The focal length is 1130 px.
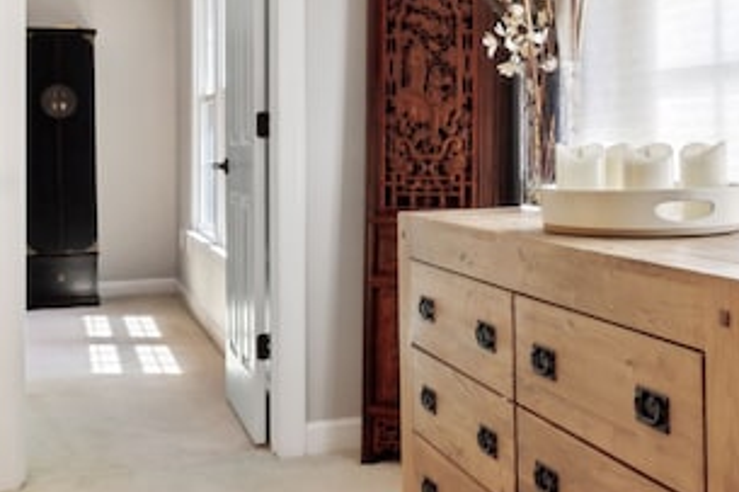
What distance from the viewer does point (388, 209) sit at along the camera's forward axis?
382 cm

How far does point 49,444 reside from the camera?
4.21 m

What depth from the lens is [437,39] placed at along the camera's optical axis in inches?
147

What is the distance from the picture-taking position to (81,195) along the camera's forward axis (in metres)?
7.38

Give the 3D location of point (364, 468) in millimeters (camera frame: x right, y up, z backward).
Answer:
(-8, -720, -3769)

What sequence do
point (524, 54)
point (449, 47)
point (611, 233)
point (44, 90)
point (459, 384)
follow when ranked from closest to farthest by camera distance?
point (611, 233)
point (459, 384)
point (524, 54)
point (449, 47)
point (44, 90)

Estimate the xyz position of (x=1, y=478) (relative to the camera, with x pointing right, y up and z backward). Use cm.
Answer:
(-110, -70, -367)

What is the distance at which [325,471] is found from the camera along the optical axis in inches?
148

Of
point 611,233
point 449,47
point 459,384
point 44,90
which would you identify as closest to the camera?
point 611,233

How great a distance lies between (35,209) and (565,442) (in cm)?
600

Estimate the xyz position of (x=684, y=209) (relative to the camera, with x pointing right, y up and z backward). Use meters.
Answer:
(0.56, 0.06, -1.96)

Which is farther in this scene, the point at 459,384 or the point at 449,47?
the point at 449,47

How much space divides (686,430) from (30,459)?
9.70 feet

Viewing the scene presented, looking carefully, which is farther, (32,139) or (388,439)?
(32,139)

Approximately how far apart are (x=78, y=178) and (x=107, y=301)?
0.83 m

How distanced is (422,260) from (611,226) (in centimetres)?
72

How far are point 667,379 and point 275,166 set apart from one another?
248 centimetres

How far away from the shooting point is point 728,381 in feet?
4.66

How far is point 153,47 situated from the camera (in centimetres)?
776

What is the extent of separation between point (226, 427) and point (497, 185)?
1451 mm

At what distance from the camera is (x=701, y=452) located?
1.50 metres

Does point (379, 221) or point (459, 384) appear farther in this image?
point (379, 221)

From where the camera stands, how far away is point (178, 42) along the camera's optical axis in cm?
775
